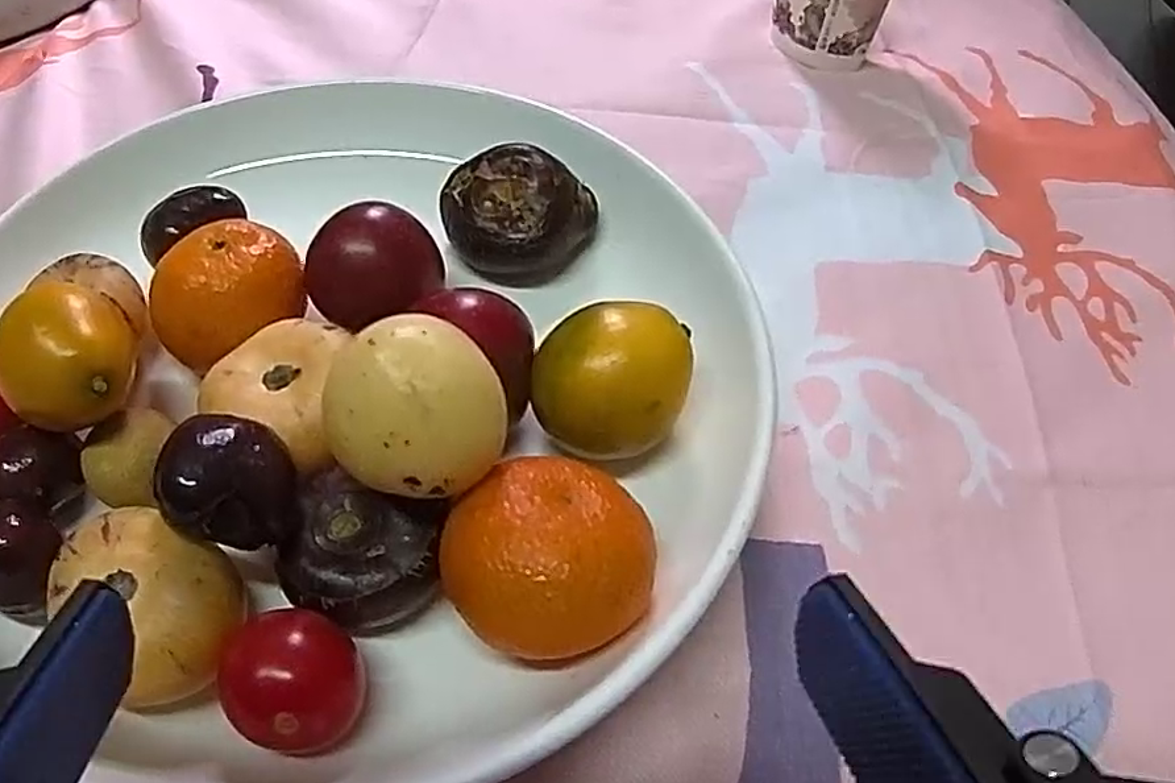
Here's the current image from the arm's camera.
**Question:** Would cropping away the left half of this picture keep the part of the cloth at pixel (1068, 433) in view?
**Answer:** yes

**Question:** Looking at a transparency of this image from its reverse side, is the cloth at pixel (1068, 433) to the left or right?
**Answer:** left

